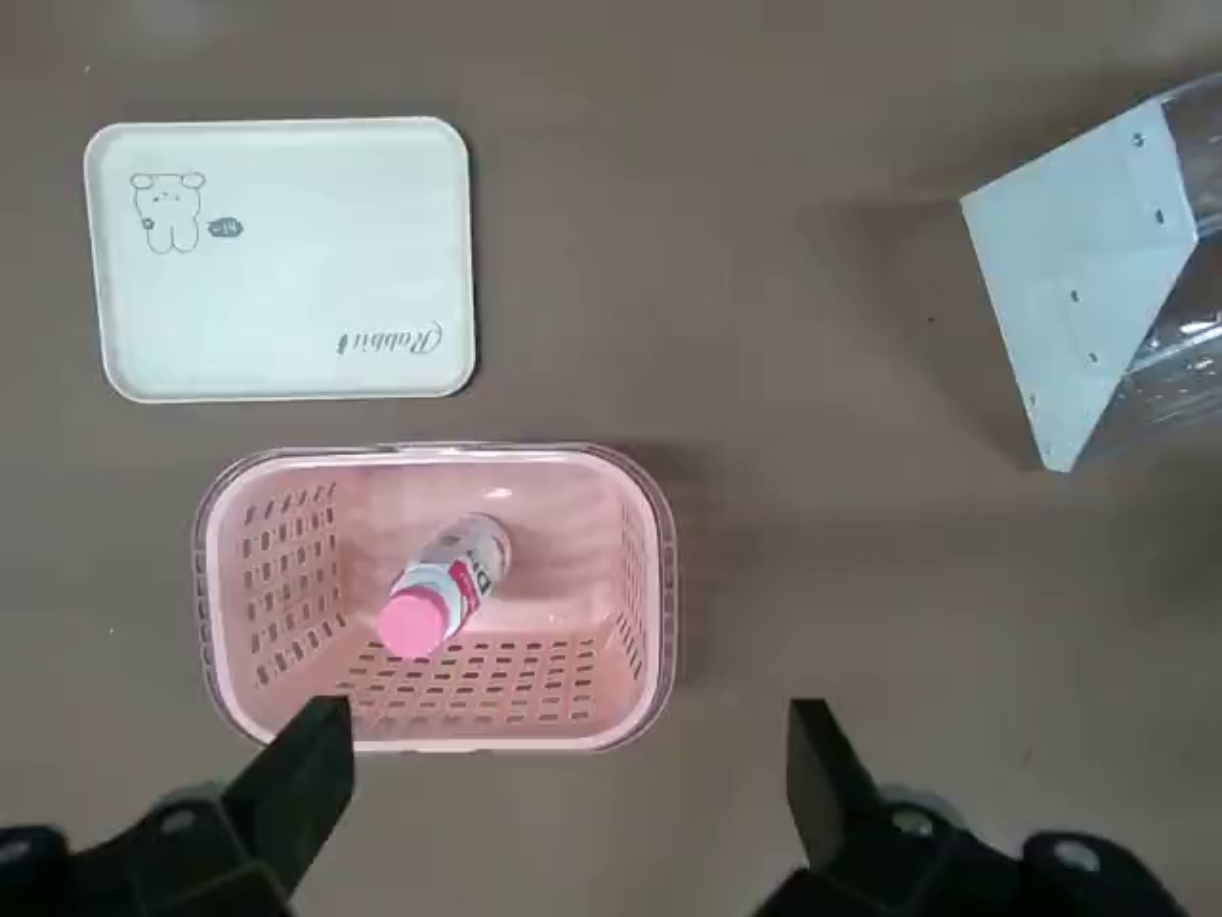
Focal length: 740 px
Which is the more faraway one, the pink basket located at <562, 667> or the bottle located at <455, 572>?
The pink basket.
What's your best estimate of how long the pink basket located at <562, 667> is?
29.9cm.
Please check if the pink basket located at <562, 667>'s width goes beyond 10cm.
Yes.
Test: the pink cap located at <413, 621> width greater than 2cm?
Yes.
